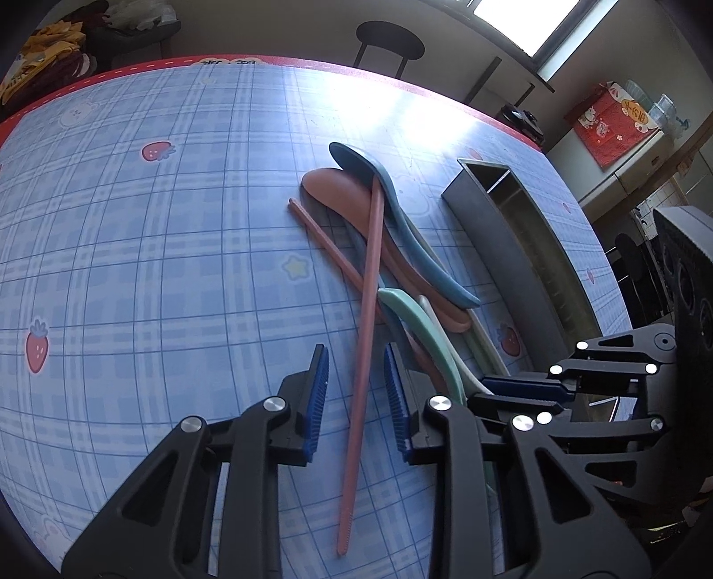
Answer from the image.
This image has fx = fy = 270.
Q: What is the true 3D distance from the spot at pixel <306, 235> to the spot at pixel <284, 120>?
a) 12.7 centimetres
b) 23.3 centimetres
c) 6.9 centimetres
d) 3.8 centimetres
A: a
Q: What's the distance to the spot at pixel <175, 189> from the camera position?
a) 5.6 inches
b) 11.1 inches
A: a
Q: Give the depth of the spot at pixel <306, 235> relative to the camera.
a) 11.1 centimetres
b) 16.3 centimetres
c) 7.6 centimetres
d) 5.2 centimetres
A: b
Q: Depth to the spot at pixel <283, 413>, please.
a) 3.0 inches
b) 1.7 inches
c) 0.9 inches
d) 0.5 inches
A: a
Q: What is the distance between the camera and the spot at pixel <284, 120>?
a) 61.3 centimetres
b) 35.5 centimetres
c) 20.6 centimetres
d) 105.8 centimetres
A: c
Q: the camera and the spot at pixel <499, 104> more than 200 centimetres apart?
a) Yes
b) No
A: b
